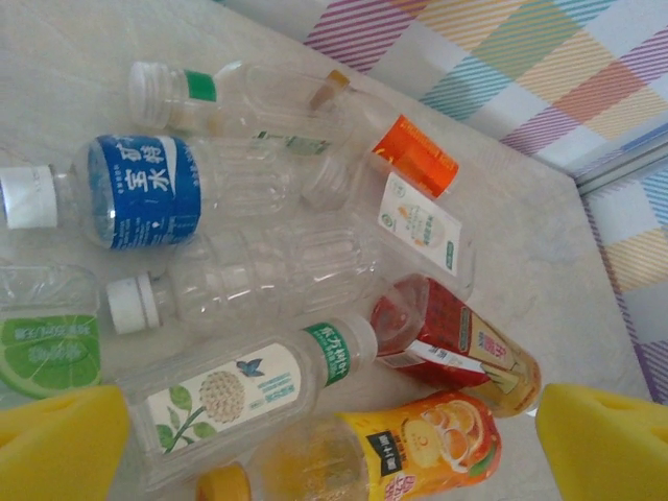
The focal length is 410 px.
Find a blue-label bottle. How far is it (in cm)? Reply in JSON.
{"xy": [146, 191], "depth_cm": 21.1}
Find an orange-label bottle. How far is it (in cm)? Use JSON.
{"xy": [418, 449], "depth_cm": 24.6}
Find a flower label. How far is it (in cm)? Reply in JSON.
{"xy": [229, 402], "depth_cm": 19.7}
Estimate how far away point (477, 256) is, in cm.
46.7
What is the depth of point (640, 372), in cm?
59.0
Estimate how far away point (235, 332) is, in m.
0.220
